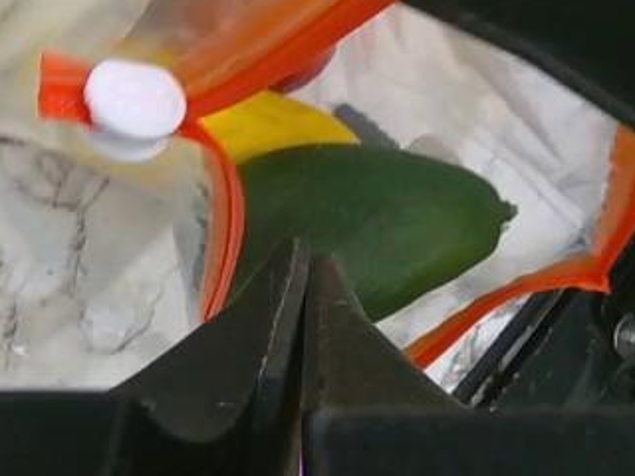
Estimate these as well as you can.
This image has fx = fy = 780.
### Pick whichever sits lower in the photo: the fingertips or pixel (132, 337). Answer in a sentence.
Pixel (132, 337) is lower in the photo.

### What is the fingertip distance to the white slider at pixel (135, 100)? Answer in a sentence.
Distance from the claw tips to the white slider at pixel (135, 100) is estimated at 4.8 cm.

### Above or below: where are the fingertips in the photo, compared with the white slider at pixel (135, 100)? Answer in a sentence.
In the photo, the fingertips are below the white slider at pixel (135, 100).

